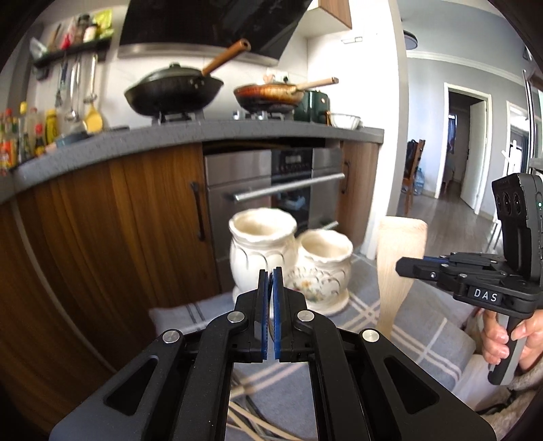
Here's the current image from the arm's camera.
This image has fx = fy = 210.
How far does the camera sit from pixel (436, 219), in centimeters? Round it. The depth is 193 centimeters.
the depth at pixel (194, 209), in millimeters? Somewhere near 475 millimeters.
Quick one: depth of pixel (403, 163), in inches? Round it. 45 inches or so.
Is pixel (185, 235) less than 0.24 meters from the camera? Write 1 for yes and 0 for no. 0
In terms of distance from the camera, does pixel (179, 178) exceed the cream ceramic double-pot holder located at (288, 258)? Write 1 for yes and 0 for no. 1
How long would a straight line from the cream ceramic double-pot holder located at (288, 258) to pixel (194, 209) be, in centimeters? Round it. It comes to 31 centimeters.
